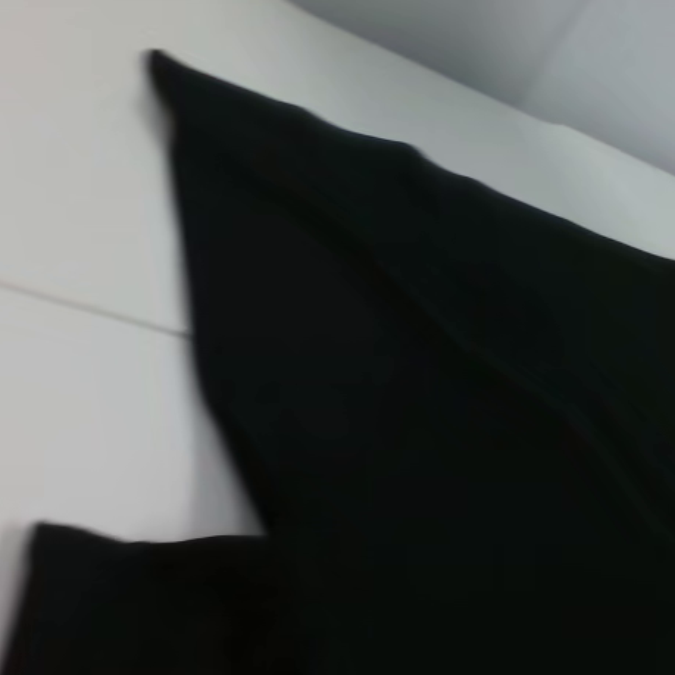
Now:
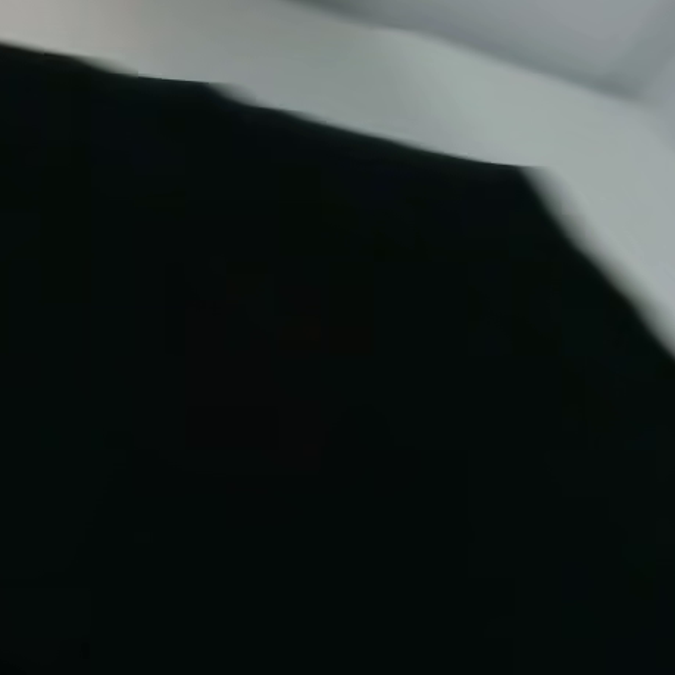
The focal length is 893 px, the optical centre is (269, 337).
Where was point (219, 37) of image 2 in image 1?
[456, 123]
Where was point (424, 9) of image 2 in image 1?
[637, 125]
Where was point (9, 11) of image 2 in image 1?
[294, 76]
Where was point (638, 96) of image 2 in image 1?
out of view
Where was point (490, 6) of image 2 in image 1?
out of view
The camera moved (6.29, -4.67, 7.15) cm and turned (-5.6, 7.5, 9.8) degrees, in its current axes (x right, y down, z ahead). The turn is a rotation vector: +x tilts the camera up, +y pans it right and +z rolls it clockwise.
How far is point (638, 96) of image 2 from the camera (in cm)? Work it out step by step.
Match in image 1: out of view, so can't triangulate
Depth by eye ≈ 109.3 cm
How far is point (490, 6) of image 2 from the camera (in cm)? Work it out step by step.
Match in image 1: out of view, so can't triangulate
Depth by eye ≈ 101.8 cm
